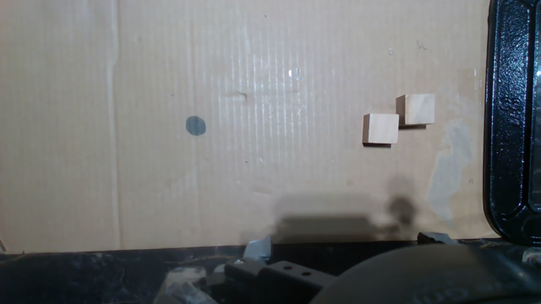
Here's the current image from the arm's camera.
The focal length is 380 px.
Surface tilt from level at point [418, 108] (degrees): 1
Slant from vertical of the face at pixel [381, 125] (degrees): 85
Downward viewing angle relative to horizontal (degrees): 89
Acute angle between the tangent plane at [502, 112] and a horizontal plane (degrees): 3
